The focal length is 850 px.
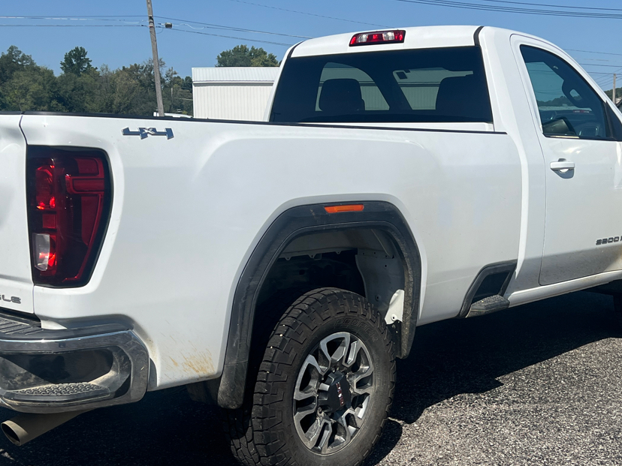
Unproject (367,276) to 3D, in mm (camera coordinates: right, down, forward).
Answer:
(275, 211, 4100)

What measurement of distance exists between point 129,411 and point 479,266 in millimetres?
2098

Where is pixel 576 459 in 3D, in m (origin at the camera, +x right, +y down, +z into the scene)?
(1.28, 1.09, 4.02)

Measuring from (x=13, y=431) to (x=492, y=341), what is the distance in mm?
4047

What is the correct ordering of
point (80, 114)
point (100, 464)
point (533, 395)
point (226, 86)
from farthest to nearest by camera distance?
point (226, 86)
point (533, 395)
point (100, 464)
point (80, 114)

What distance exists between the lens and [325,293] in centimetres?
360

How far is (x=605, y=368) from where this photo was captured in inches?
217

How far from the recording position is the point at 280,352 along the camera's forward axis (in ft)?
11.0

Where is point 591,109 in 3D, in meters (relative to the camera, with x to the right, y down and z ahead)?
(1.83, -0.80, 5.49)

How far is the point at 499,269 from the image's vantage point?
4.50 metres

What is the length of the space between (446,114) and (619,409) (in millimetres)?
1965

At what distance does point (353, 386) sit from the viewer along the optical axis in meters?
3.74

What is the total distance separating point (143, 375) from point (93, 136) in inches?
32.2

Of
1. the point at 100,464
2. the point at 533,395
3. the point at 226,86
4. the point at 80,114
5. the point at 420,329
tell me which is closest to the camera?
the point at 80,114

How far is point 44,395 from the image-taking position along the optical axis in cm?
282

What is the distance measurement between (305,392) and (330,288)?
456mm

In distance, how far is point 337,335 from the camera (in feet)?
12.0

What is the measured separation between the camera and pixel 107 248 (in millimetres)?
2843

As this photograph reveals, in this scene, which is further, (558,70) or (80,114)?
(558,70)

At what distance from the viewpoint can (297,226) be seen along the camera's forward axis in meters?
3.37

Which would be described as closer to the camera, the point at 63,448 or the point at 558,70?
the point at 63,448

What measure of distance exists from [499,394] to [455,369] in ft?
1.76
